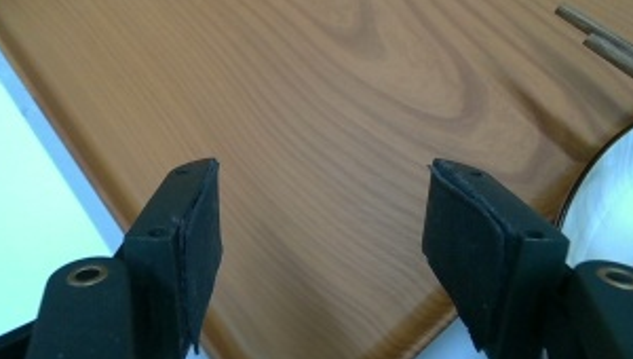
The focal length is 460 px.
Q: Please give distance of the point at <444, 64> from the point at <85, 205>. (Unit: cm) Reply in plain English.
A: The real-world distance between the point at <444, 64> and the point at <85, 205> is approximately 14.9 centimetres.
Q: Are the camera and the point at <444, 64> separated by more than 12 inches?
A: no
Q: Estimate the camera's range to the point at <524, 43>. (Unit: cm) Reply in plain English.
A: The point at <524, 43> lies at roughly 19.8 centimetres from the camera.
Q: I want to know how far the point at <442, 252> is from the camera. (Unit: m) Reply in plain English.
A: In camera coordinates, the point at <442, 252> has a depth of 0.096 metres.
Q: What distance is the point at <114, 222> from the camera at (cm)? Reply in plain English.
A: The point at <114, 222> appears at a camera distance of 15.4 centimetres.
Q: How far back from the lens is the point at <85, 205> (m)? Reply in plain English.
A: The distance from the camera to the point at <85, 205> is 0.156 metres.
